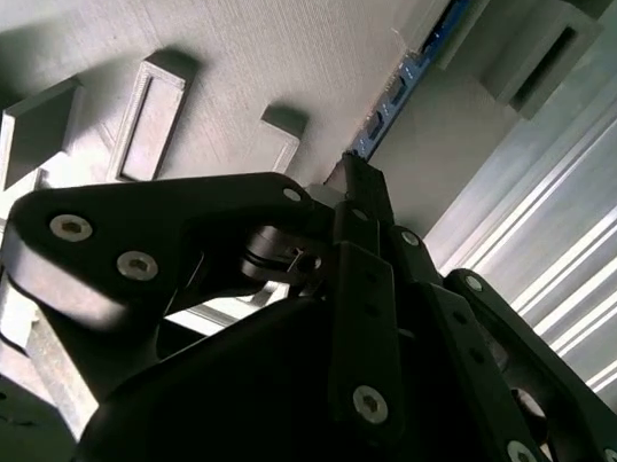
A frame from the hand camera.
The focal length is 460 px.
### Distance of the spot at pixel (501,143) from the lens (centimetres)? No need to be exact.
19

### Distance of the grey slotted holder located at (431,4) from the lens (centimetres)? No need to be exact.
13

### Distance of the spot at pixel (615,186) from the lens (centimetres)? No need to be exact.
19

### Distance of the spot at pixel (432,179) from the lens (centimetres)? No need to be exact.
19

### Distance of the spot at pixel (547,120) from the lens (centimetres)? No need to be exact.
18

